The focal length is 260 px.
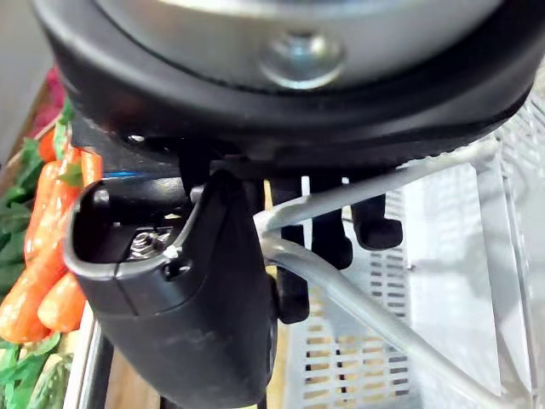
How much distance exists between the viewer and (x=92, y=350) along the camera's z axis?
0.596 feet

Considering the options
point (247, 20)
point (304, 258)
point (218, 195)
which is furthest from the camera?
point (304, 258)

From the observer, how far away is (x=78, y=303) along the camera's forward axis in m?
0.242

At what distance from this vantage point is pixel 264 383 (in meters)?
0.082

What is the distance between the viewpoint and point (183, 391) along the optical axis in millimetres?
66

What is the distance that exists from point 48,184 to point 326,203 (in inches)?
15.45

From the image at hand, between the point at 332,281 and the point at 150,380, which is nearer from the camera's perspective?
the point at 150,380

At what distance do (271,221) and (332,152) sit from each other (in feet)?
0.174

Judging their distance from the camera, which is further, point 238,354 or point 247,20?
point 238,354

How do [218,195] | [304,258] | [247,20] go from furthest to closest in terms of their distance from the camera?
1. [304,258]
2. [218,195]
3. [247,20]

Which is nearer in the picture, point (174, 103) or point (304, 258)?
point (174, 103)

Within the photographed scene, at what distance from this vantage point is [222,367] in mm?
63

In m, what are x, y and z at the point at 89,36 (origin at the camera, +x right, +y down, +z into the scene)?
(-0.030, -0.028, 0.041)

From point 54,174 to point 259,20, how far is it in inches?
16.37

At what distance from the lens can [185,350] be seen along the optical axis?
57 mm

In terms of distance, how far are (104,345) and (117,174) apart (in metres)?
0.191

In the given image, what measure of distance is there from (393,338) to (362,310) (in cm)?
2.8

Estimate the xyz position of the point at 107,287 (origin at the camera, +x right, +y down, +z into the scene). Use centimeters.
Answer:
(-3.1, 1.5, 4.7)

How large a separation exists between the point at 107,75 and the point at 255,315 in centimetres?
6.4

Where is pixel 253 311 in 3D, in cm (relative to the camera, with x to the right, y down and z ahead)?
(-0.7, 2.9, 7.1)

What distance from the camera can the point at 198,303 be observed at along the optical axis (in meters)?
0.052

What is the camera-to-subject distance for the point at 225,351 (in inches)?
2.43

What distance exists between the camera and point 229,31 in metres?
0.040
